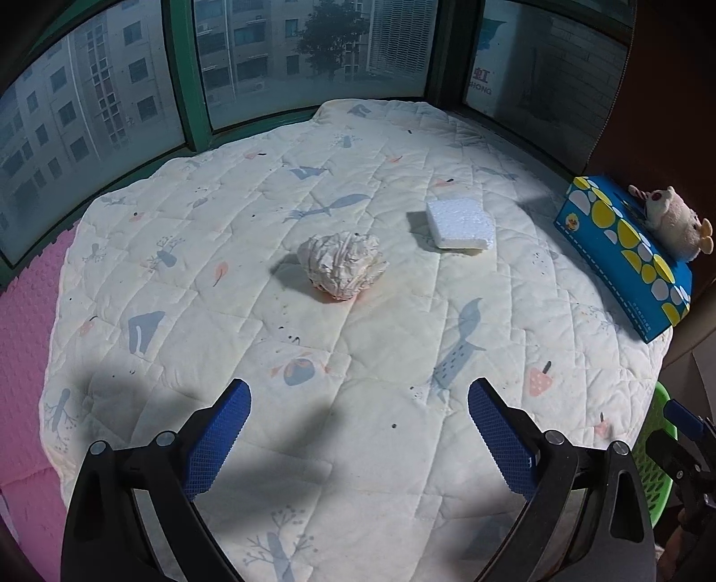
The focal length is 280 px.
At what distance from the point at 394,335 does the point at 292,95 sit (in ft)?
1.785

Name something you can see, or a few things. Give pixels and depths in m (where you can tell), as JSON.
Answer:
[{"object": "pink foam mat", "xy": [27, 336]}, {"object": "crumpled white paper ball", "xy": [343, 264], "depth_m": 0.193}, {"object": "white foam block", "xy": [461, 223], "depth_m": 0.251}, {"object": "quilted mat", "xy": [223, 313], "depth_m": 0.215}]

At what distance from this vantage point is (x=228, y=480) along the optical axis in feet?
0.471

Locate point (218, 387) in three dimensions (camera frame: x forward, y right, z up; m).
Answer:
(0.180, -0.103, -0.062)

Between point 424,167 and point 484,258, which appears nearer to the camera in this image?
point 484,258

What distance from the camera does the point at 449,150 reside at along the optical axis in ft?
1.323

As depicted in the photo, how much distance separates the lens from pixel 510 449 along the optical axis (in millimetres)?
70

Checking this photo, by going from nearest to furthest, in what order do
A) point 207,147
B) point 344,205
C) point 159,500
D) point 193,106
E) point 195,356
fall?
point 159,500 < point 195,356 < point 344,205 < point 193,106 < point 207,147

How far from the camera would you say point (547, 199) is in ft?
1.131

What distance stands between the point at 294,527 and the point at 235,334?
0.151 m

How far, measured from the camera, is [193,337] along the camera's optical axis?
201 millimetres

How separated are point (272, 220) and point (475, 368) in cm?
24.8

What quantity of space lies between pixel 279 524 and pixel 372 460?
7.8cm

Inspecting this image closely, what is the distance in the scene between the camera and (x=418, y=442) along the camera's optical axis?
6.53 inches

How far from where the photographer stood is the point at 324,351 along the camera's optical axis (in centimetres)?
20.1

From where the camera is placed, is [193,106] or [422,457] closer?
[422,457]

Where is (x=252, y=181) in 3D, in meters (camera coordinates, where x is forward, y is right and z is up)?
(0.327, -0.142, 0.166)

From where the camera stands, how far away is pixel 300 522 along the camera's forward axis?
0.132 meters
